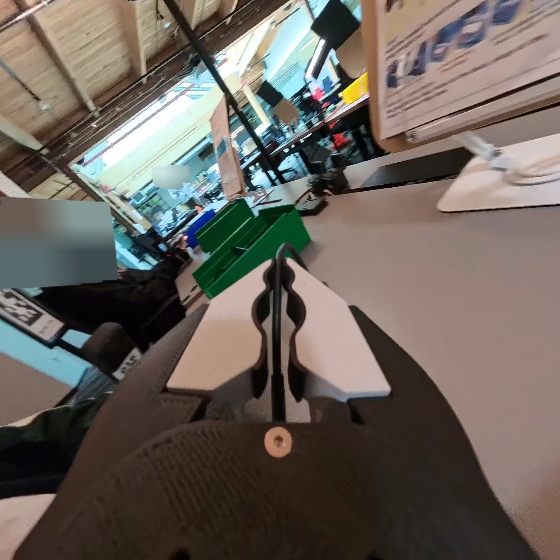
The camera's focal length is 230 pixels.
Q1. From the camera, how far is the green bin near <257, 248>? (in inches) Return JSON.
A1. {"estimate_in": 20.4}

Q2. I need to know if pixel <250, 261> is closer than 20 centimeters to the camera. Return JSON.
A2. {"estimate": false}

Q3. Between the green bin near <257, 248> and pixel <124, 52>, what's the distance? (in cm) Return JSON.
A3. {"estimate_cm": 626.0}

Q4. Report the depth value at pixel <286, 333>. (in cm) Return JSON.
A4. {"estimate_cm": 40.5}

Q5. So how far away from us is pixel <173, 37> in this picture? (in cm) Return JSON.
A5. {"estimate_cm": 486.9}

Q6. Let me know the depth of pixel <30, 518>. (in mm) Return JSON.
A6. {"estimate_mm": 254}

